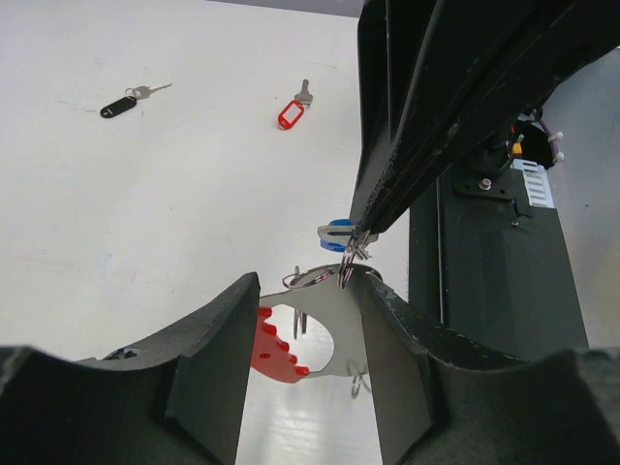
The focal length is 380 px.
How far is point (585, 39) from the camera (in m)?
0.085
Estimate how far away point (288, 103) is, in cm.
50.5
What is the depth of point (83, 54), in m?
0.544
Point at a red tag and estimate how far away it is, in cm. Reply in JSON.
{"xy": [294, 110], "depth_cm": 48.9}
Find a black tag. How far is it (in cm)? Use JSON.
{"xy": [128, 102], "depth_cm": 49.0}
